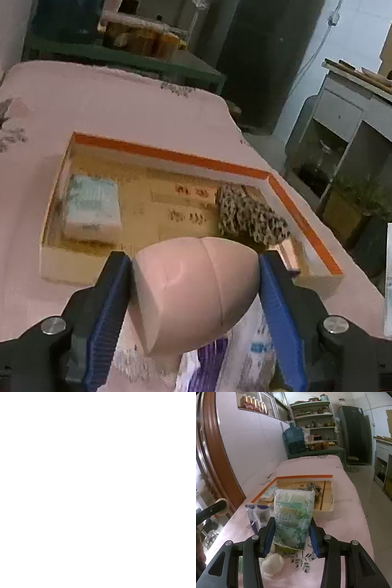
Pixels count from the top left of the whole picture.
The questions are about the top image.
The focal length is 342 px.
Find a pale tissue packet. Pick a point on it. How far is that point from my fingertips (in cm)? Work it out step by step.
Where the fingertips would meet: at (195, 259), depth ≈ 13.1 cm
Pale tissue packet: at (91, 208), depth ≈ 30.1 cm
Ahead = object depth - fingertip depth = 30.1 - 13.1 = 17.0 cm
Right of the fingertips ≈ -9.5 cm
Down from the fingertips ≈ -0.1 cm
Distance = √(ahead² + right² + down²) = √(17.0² + (-9.5)² + (-0.1)²) = 19.5 cm
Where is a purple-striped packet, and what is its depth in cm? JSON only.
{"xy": [196, 380], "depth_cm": 18.1}
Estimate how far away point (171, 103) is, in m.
0.758
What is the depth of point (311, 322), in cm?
7.9
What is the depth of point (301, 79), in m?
2.554
